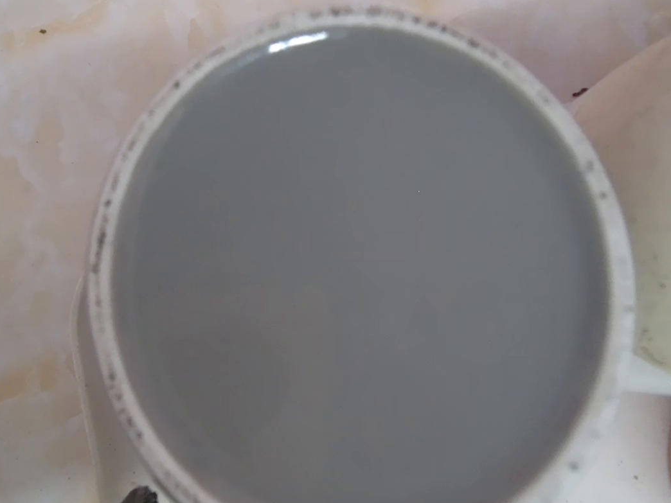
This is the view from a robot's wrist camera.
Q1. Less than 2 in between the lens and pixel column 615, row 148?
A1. no

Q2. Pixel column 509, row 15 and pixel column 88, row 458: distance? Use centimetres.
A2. 25.2 cm

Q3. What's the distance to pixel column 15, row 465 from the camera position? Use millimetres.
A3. 144 mm

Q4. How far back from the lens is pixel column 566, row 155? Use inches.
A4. 2.7 in

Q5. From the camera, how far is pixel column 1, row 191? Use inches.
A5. 6.4 in

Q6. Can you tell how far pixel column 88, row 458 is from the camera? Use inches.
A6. 5.9 in

